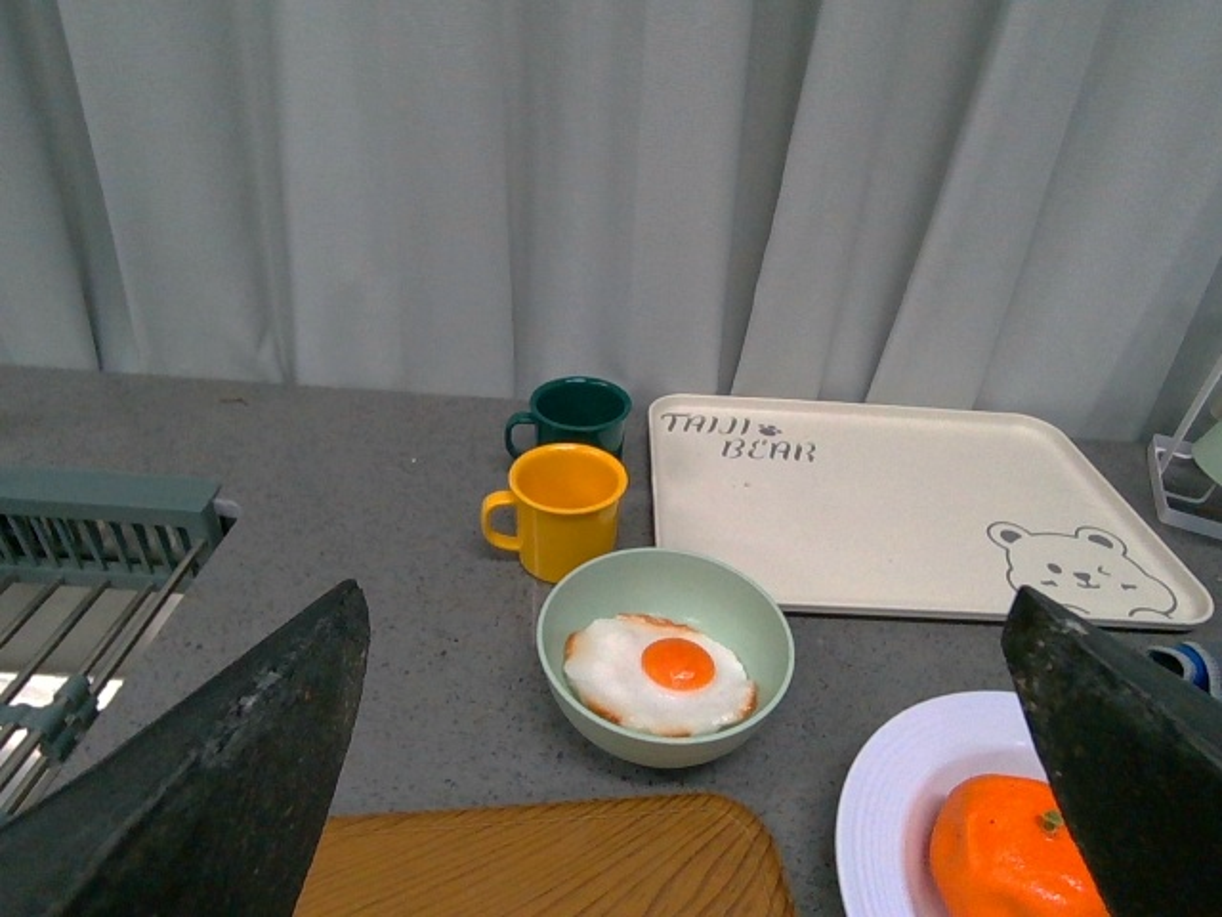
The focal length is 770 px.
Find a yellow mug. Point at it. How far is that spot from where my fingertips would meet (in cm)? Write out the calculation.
Where the fingertips would meet: at (687, 608), depth ≈ 10.2 cm
Yellow mug: at (566, 486), depth ≈ 53.0 cm
Ahead = object depth - fingertip depth = 53.0 - 10.2 = 42.8 cm
Right of the fingertips ≈ -4.1 cm
Down from the fingertips ≈ -0.7 cm
Distance = √(ahead² + right² + down²) = √(42.8² + (-4.1)² + (-0.7)²) = 43.0 cm
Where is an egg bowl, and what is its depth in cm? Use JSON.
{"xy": [697, 591], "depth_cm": 45.9}
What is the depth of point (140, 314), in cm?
68.6
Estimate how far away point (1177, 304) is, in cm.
64.0
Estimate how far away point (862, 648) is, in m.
0.48
